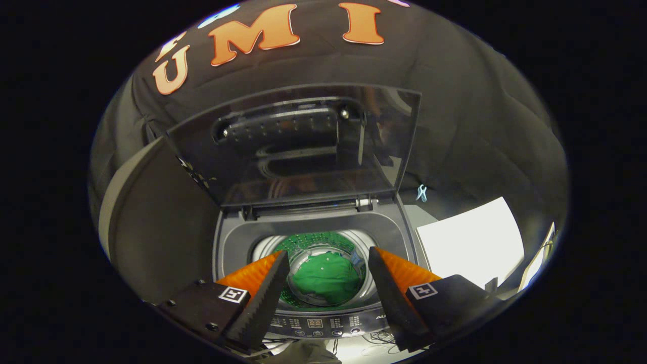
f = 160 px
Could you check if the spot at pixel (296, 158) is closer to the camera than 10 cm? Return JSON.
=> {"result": false}
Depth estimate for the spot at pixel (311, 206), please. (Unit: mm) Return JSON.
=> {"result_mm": 339}
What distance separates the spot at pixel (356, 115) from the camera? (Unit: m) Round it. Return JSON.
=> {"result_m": 0.19}
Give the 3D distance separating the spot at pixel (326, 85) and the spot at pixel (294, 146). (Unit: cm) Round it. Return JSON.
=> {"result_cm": 10}
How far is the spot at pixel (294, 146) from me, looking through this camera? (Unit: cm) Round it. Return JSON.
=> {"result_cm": 22}
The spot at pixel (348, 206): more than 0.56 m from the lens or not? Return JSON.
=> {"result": false}
